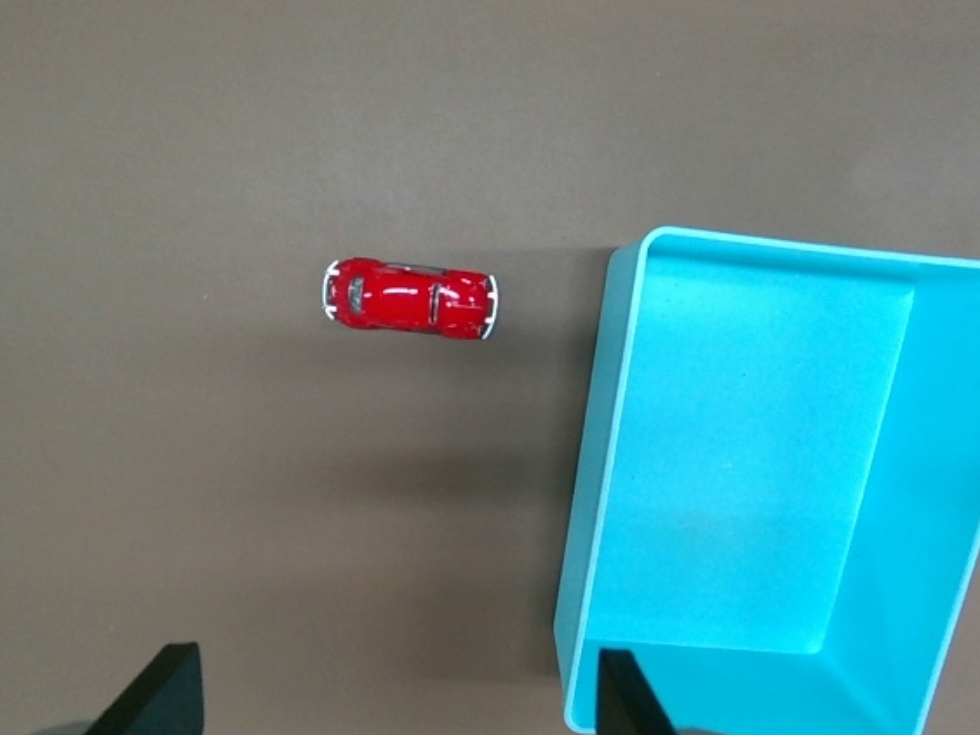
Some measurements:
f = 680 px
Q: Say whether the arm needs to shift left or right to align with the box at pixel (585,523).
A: Right.
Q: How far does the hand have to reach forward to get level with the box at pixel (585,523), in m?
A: 0.266 meters.
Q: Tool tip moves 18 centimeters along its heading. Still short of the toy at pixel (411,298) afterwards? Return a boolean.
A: True
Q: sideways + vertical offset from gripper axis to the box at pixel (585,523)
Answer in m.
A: Right by 0.101 meters, then down by 0.037 meters.
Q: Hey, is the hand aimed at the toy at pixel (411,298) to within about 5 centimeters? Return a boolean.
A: False
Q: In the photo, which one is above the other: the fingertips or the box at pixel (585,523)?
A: The box at pixel (585,523).
